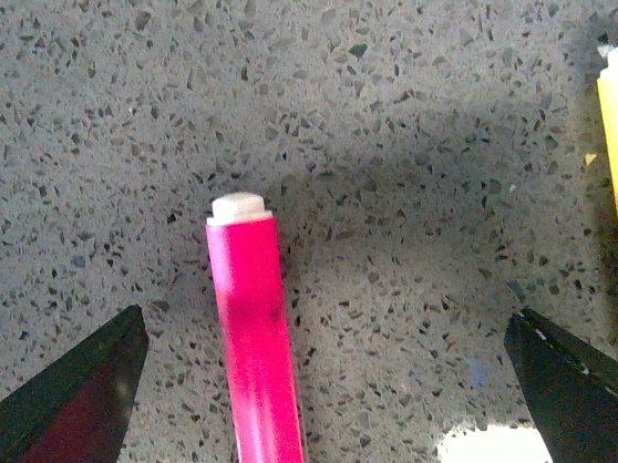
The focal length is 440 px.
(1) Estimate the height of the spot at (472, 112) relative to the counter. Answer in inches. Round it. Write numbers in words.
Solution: zero inches
